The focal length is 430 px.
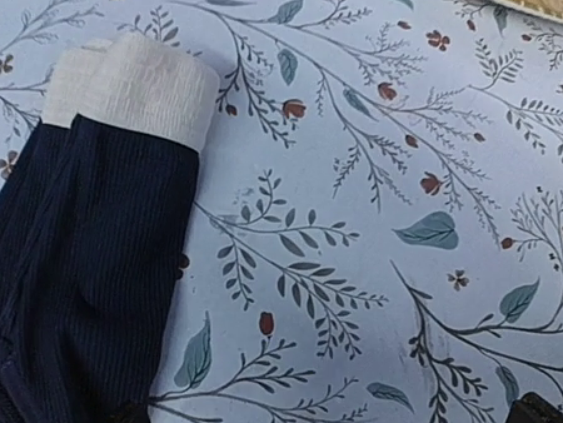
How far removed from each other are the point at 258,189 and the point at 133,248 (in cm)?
6.2

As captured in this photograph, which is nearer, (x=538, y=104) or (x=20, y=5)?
(x=20, y=5)

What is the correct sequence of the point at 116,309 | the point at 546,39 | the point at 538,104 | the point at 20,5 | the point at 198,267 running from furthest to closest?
the point at 546,39 > the point at 538,104 > the point at 20,5 > the point at 198,267 > the point at 116,309

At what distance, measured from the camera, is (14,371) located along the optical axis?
0.416ft

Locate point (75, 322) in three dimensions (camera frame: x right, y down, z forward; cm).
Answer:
(-7.7, 4.1, 14.3)

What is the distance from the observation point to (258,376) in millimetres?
164

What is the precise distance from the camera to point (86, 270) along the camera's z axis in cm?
15.0

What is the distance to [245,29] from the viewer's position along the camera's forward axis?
217 mm

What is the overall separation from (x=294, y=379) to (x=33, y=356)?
4.07 inches

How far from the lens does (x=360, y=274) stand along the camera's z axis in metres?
0.184

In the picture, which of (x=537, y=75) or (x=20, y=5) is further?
(x=537, y=75)

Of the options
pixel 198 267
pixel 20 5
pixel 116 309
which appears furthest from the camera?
pixel 20 5

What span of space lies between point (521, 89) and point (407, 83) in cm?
8.6

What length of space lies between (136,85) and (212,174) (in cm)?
5.5

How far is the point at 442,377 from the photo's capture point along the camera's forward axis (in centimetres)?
17.4

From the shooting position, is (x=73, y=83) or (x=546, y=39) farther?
(x=546, y=39)

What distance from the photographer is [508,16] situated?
0.847 feet

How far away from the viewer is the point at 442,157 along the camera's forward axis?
0.209 metres

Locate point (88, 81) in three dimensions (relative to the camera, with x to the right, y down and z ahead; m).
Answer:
(-0.080, -0.052, 0.157)

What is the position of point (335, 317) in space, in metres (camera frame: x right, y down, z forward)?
(0.023, 0.045, 0.176)

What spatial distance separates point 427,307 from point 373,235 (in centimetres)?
4.1

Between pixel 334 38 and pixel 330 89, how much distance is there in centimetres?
3.6

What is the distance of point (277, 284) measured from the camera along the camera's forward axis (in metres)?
0.177
